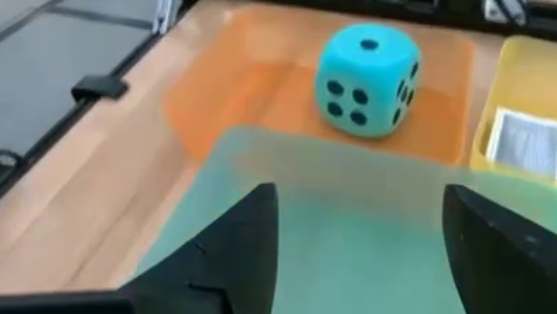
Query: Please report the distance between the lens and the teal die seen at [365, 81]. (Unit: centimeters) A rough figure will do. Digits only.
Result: 39
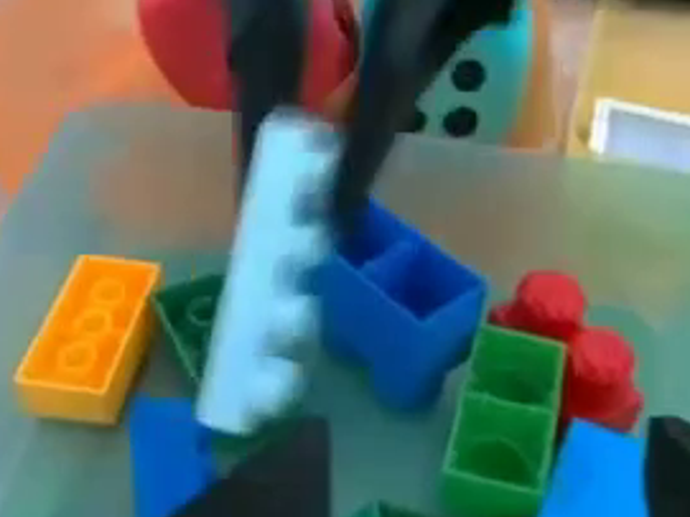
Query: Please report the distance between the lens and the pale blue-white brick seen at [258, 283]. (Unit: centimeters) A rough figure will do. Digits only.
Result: 16
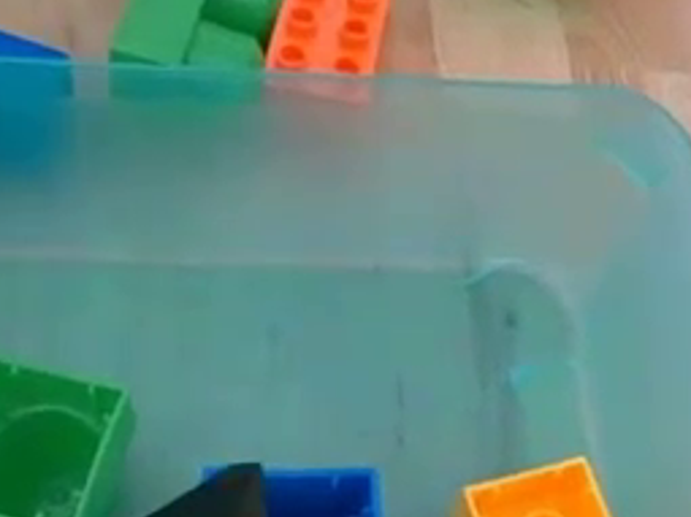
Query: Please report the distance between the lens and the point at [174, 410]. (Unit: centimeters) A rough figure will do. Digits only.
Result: 22
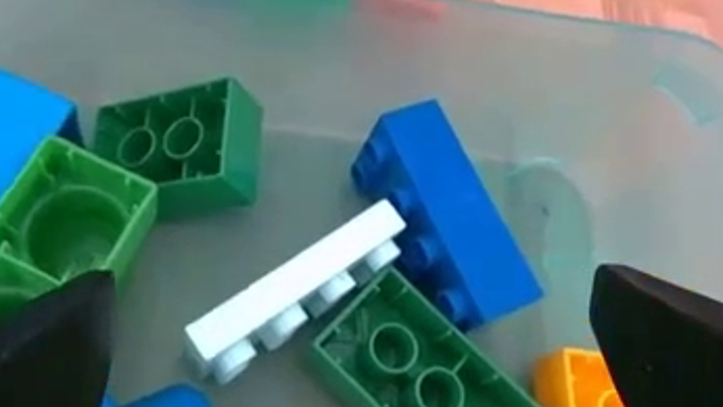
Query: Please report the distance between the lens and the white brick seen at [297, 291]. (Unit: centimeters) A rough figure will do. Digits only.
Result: 17
